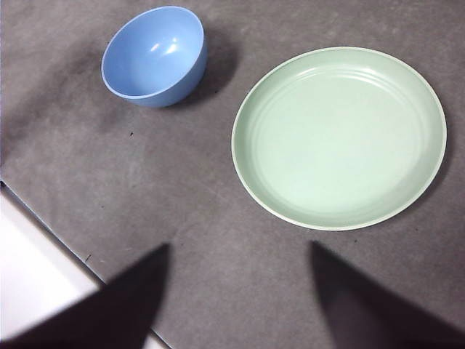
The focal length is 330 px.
Question: gripper needs to line up with the green plate seen at 339,131 — move left or right?
Answer: right

Question: Imagine someone sliding the blue bowl seen at 154,61 over to the green plate seen at 339,131. Right or left, in the image?
Answer: right

Question: Which way in the image, up or down, should the robot move the blue bowl seen at 154,61 to put it at the green plate seen at 339,131?
Answer: down

